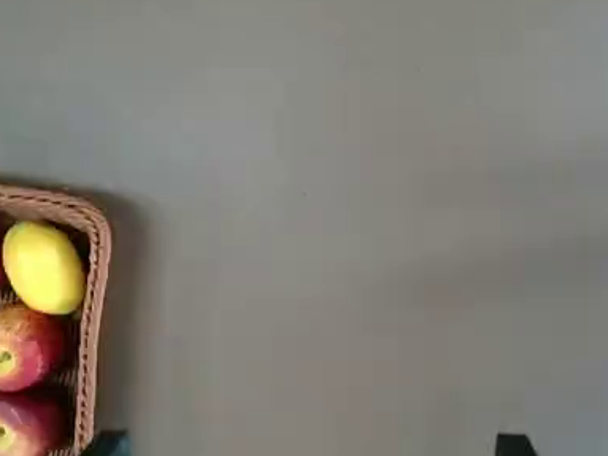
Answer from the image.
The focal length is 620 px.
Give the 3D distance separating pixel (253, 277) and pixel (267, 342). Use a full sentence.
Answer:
Pixel (267, 342) lies at a distance from pixel (253, 277) of about 0.064 m.
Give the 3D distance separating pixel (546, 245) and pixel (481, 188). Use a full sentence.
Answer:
Pixel (481, 188) lies at a distance from pixel (546, 245) of about 0.081 m.
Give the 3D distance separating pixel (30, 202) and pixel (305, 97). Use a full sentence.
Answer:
Pixel (305, 97) lies at a distance from pixel (30, 202) of about 0.248 m.
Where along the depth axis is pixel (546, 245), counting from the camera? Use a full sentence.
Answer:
Along the camera's viewing axis, pixel (546, 245) is 0.553 m out.
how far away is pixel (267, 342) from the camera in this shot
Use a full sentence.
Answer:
The range from the camera to pixel (267, 342) is 0.583 m.
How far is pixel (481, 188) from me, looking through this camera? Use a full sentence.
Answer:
The depth of pixel (481, 188) is 0.552 m.
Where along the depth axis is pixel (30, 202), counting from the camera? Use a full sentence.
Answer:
The z-distance from the camera to pixel (30, 202) is 0.527 m.
